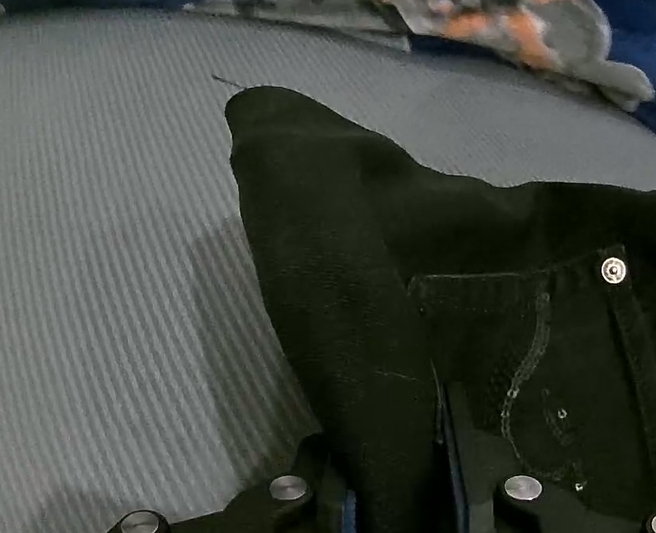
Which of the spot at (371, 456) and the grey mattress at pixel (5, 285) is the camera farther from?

The grey mattress at pixel (5, 285).

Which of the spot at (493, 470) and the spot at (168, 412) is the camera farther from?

The spot at (168, 412).

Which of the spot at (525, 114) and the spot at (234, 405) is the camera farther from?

The spot at (525, 114).

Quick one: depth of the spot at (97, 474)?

15.7 centimetres.

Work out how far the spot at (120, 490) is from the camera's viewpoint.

15.6 centimetres.

